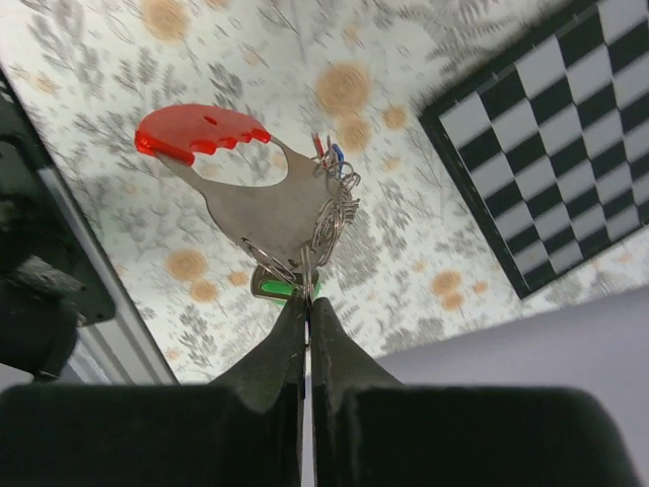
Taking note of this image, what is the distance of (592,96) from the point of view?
1.299 feet

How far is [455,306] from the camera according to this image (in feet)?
1.874

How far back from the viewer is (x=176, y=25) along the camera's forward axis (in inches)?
11.88

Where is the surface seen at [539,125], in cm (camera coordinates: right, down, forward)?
(19.4, -10.7, 40.1)

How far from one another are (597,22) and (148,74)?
1.155ft

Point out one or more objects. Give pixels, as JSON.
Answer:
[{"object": "keyring", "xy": [268, 219]}]

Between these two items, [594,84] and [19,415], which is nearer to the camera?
[19,415]

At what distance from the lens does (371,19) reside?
33.1 cm

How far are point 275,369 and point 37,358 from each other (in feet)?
0.818

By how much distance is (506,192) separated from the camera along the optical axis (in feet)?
1.446

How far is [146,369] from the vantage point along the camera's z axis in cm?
50.7

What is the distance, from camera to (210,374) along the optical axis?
54.0 cm

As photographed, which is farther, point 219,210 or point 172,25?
point 172,25

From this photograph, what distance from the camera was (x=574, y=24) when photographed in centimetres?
35.1

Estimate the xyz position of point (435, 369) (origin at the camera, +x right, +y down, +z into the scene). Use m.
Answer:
(0.152, 0.173, 0.603)

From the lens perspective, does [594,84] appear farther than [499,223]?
No

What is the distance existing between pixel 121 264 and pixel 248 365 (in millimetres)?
372

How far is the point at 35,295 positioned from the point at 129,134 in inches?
5.44
